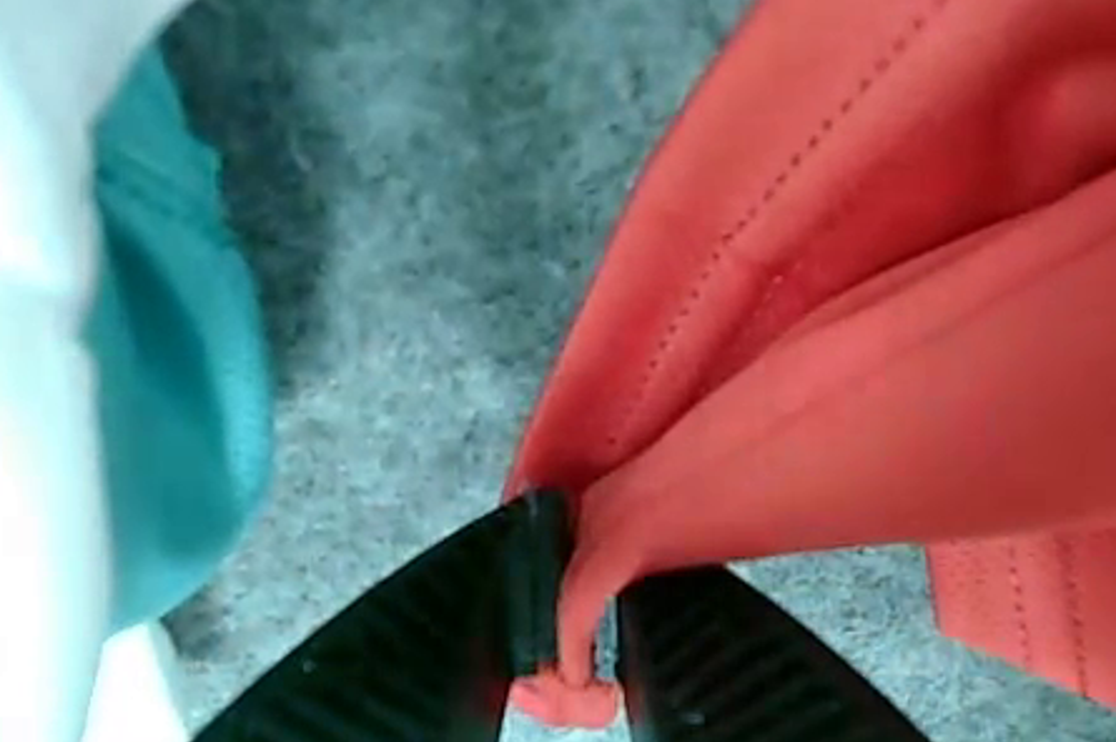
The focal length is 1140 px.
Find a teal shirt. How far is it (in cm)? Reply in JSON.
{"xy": [174, 329], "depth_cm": 9.9}
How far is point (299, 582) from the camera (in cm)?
14.6
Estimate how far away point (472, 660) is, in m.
0.103
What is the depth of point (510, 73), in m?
0.113
